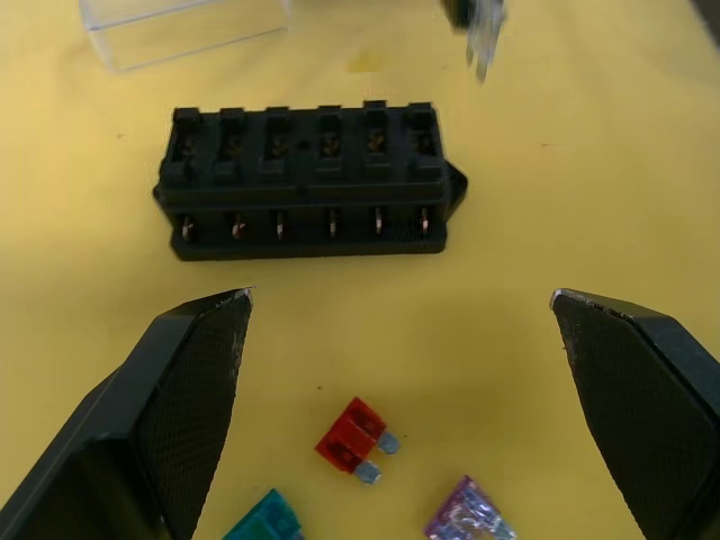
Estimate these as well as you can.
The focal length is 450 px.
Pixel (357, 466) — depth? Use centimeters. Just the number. 13.0
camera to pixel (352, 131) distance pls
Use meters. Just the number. 0.155
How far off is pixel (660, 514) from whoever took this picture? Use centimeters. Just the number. 6.5
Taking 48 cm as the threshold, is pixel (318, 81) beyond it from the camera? no
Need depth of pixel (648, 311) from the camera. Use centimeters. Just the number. 7.8
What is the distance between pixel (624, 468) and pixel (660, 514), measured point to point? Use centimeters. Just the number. 0.9
